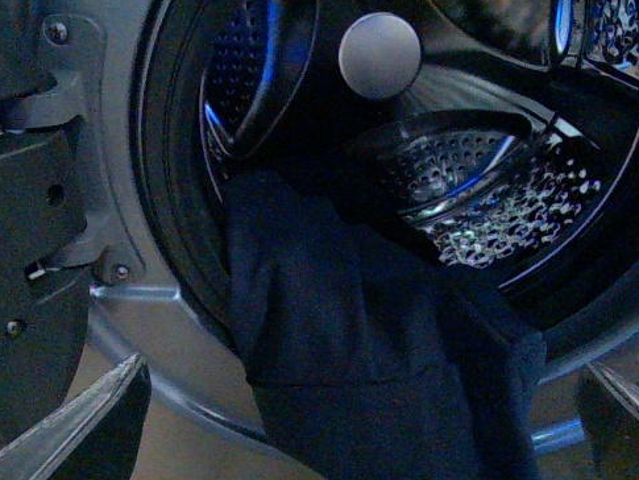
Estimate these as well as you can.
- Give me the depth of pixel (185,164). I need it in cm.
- Somewhere near 31.9 cm.
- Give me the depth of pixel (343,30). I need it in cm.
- Somewhere near 67.0 cm.
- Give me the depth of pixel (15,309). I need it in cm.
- Somewhere near 25.7 cm.
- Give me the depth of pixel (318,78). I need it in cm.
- Somewhere near 69.8 cm.
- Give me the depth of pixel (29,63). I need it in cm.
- Somewhere near 23.9 cm.
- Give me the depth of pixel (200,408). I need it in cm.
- Somewhere near 39.6 cm.
